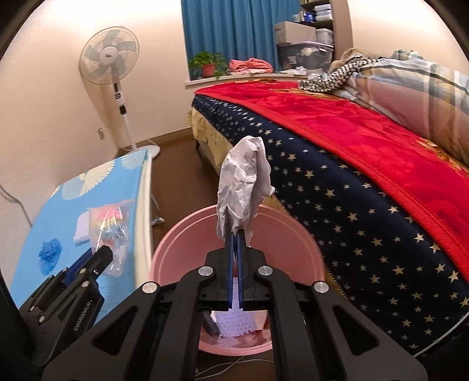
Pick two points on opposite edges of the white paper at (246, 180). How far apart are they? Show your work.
True size ≈ 5.9 cm
Edge pixels: (241, 228), (252, 137)
Apparent size = √((252 − 241)² + (228 − 137)²) = 92 px
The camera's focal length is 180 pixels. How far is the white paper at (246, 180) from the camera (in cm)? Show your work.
Distance from the camera = focal length × true size ÷ apparent size = 180 × 5.9 ÷ 92 = 11.5 cm
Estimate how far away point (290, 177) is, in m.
0.259
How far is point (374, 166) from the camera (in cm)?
15.3
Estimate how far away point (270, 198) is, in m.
0.334
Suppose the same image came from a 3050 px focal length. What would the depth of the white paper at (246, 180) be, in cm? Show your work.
Distance from the camera = focal length × true size ÷ apparent size = 3050 × 5.9 ÷ 92 = 195.6 cm
